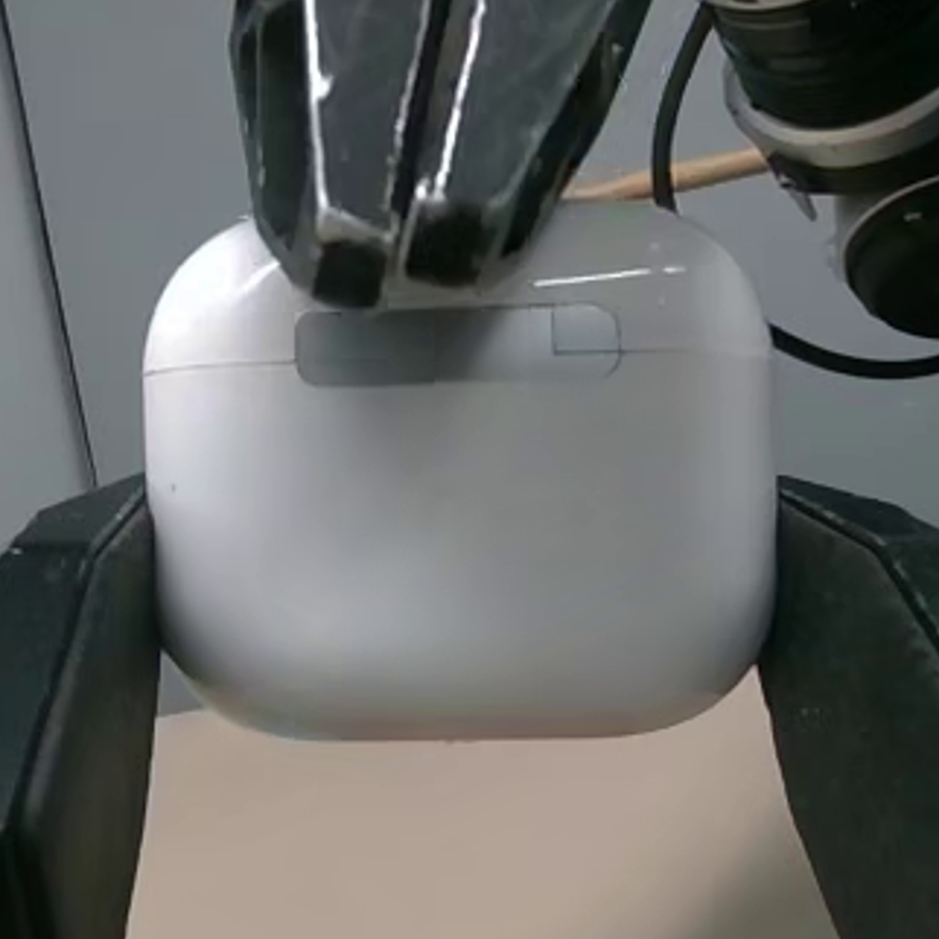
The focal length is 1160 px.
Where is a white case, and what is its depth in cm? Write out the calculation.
Pixel: (456, 482)
Opposite edges: (148, 488), (774, 465)
Size in pixels = √((774 − 148)² + (488 − 465)²) = 626 px
Actual size ≈ 4.8 cm
Distance = focal length × actual size ÷ size in pixels = 1160 × 4.8 ÷ 626 = 8.9 cm
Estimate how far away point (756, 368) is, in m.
0.088
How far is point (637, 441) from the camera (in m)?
0.084
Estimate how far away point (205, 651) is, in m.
0.088
